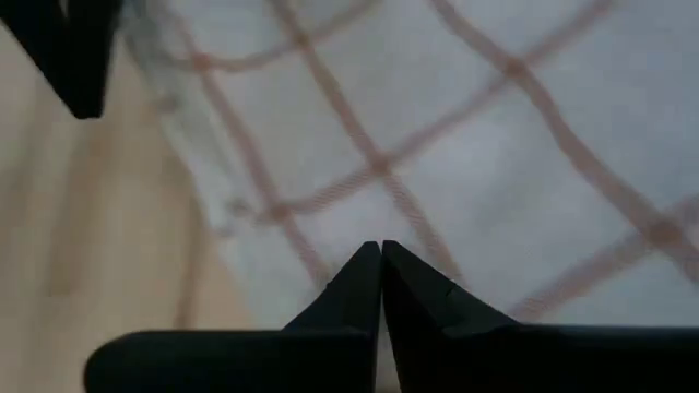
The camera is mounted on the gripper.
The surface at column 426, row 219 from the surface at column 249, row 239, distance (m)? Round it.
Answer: 0.07 m
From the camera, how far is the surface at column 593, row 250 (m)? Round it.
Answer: 0.11 m
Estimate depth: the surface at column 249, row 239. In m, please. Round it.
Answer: 0.15 m
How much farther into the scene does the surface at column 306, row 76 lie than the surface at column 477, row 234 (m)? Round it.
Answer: 0.03 m
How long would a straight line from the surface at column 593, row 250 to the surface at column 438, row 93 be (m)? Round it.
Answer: 0.08 m
